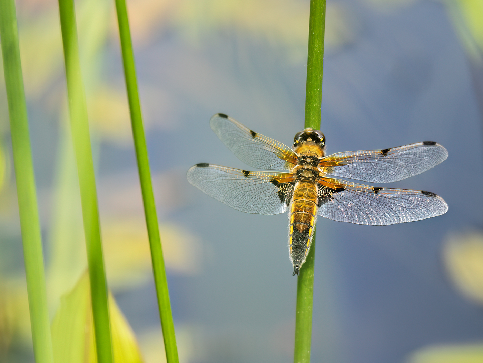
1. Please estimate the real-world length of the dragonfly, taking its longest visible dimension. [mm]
74mm
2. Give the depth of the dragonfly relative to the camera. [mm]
124mm
